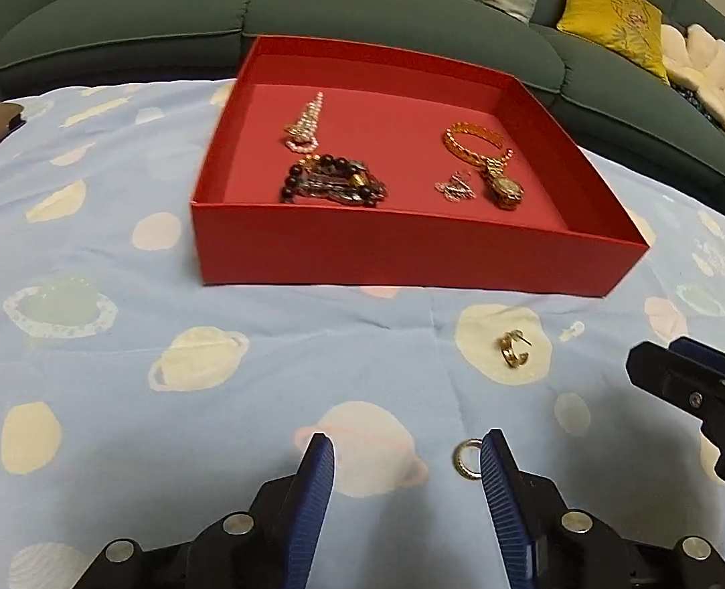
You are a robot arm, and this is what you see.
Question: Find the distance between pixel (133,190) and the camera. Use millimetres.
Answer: 226

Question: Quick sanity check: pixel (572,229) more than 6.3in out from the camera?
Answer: Yep

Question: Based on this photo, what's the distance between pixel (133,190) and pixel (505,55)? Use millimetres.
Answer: 826

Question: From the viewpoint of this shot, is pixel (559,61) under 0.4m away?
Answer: Nope

